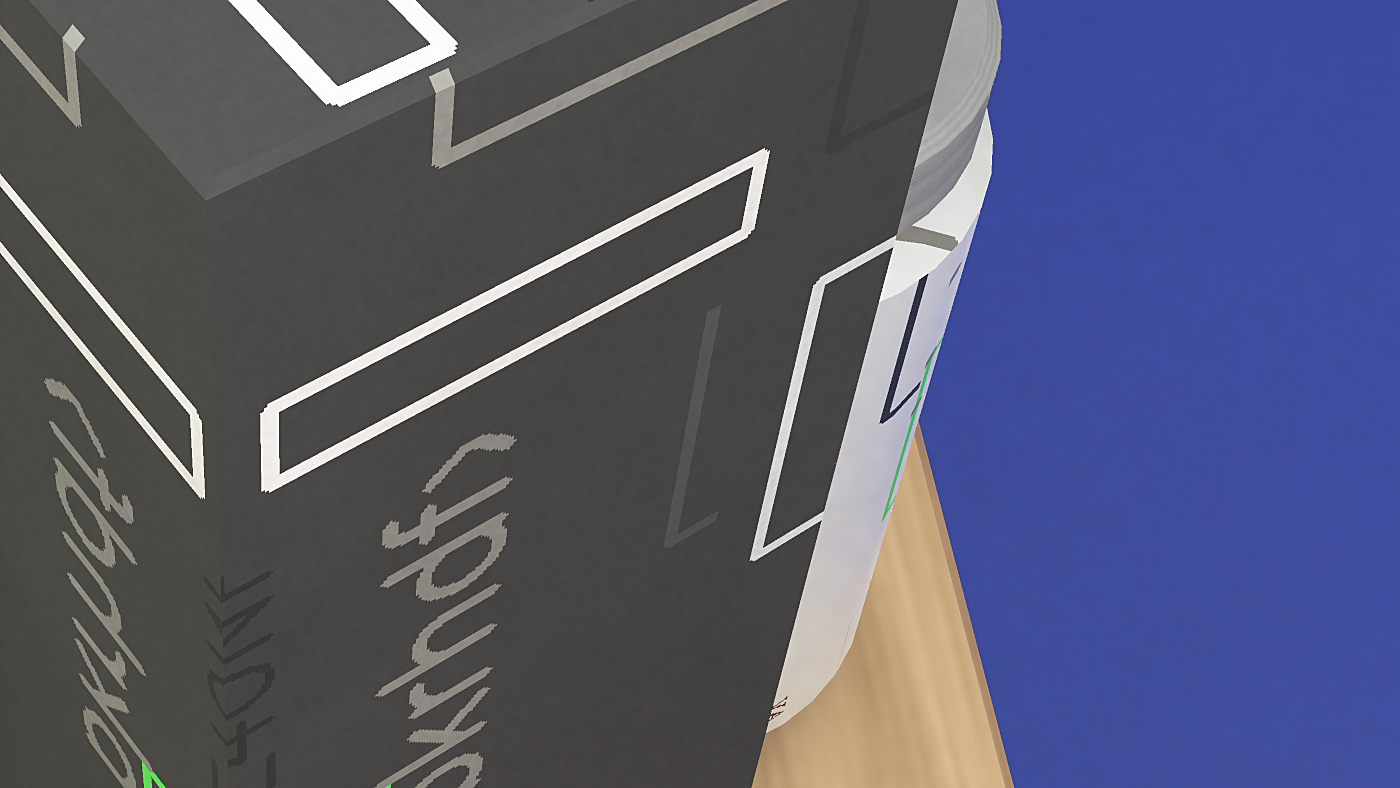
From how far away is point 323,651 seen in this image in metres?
0.211

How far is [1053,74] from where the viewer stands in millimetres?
1391

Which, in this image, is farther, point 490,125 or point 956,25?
point 956,25

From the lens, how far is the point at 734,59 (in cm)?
19.0

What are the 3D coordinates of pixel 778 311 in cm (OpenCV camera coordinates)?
(0.7, -0.7, 22.2)

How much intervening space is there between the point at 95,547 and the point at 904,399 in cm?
13.3

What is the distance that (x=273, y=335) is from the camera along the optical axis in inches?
6.93

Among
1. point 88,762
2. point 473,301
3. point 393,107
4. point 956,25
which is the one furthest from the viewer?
point 956,25

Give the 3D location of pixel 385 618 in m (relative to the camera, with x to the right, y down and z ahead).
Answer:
(-0.025, 0.018, 0.214)

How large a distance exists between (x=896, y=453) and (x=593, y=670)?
0.317 feet

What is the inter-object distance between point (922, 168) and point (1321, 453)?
999 millimetres

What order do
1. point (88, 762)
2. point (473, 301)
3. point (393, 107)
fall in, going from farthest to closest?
1. point (88, 762)
2. point (473, 301)
3. point (393, 107)

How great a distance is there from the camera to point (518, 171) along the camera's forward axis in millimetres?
182

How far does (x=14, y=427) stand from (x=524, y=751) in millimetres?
60

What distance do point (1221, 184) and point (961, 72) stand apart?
1.088 metres

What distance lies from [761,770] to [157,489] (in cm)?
19.1

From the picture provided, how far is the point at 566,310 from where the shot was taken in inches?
7.84

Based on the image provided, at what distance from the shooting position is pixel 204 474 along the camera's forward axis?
185 mm

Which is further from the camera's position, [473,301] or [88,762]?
[88,762]

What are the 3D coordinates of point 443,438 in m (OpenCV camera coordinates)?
(-0.019, 0.003, 0.200)

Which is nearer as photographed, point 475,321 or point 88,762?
point 475,321

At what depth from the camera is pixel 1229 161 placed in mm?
1365

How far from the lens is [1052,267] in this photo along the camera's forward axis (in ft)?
4.278
